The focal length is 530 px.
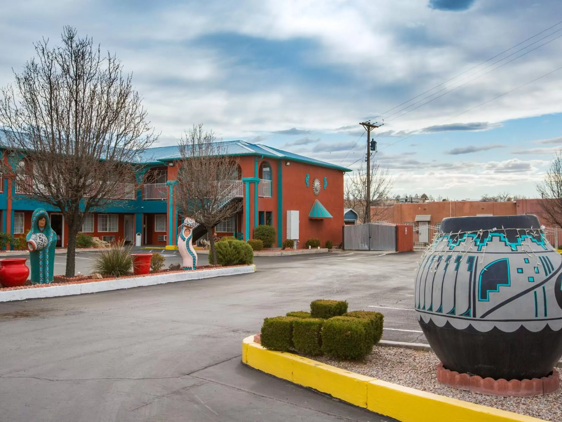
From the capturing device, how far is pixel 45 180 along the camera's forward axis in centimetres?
1461

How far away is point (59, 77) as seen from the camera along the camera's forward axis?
15.4 m

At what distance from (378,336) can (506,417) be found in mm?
2770

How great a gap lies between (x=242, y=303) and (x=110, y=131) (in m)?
7.27

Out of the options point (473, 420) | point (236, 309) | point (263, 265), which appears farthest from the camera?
point (263, 265)

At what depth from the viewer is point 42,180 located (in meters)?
14.7

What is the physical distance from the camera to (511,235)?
5159mm

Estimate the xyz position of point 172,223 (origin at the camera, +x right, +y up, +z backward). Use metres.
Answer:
(-7.26, -0.83, -35.51)

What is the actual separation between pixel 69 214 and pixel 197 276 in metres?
4.62

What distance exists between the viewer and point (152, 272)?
56.8ft

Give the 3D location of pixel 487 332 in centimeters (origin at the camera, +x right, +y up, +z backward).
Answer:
(192, -113, -491)

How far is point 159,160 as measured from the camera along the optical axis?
35695mm

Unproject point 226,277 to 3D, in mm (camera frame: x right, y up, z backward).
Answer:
(-1911, -2332, -18651)

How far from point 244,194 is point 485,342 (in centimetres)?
2857

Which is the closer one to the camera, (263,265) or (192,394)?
(192,394)

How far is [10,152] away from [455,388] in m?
15.9

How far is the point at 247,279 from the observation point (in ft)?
59.3

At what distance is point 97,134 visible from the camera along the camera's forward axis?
15461mm

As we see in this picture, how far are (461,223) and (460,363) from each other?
4.58 feet

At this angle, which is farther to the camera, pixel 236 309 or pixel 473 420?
pixel 236 309

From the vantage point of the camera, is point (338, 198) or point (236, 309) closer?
point (236, 309)

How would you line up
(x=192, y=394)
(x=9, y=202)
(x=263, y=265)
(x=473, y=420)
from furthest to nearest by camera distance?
(x=9, y=202) > (x=263, y=265) > (x=192, y=394) > (x=473, y=420)

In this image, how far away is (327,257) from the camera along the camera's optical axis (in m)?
29.7
